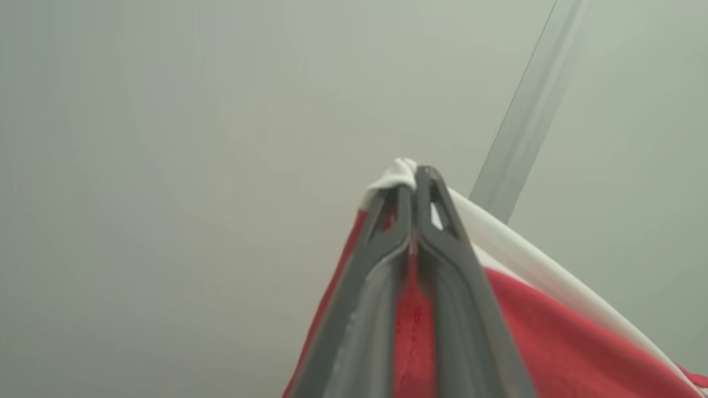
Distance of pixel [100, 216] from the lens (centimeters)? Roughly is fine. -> 33 centimeters
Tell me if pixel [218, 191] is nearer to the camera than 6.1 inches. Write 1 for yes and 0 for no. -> 0
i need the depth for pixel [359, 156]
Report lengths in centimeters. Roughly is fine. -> 39 centimeters
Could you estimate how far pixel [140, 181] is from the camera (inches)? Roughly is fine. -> 13 inches
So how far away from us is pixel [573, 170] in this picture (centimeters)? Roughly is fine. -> 49 centimeters
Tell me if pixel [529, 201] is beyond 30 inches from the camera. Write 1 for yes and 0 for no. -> 0
